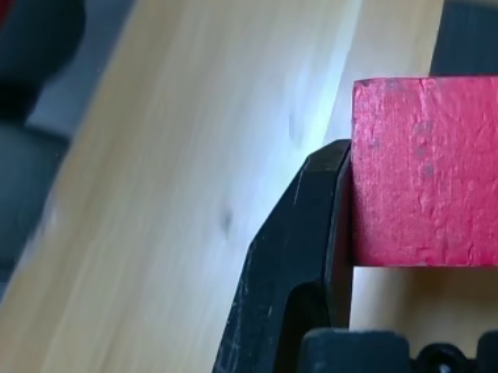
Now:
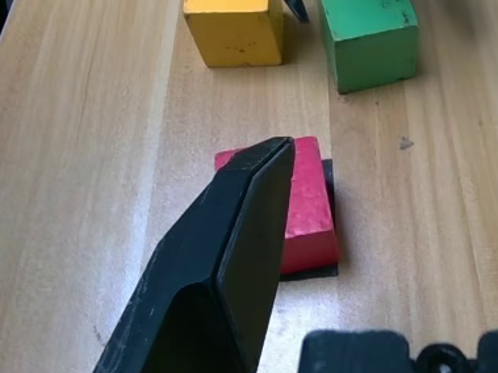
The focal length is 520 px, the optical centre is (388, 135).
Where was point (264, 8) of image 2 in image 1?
out of view
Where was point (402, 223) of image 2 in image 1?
out of view
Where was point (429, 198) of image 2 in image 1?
out of view
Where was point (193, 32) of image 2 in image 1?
out of view
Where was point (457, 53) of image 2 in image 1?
out of view
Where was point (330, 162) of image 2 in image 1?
out of view
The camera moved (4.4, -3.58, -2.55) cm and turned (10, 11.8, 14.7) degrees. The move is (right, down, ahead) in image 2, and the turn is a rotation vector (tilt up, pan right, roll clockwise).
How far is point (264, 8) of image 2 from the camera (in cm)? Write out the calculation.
Match in image 1: out of view, so can't triangulate
Estimated depth ~ 24.1 cm
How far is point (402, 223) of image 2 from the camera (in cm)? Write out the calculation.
Match in image 1: out of view, so can't triangulate
Estimated depth ~ 22.5 cm
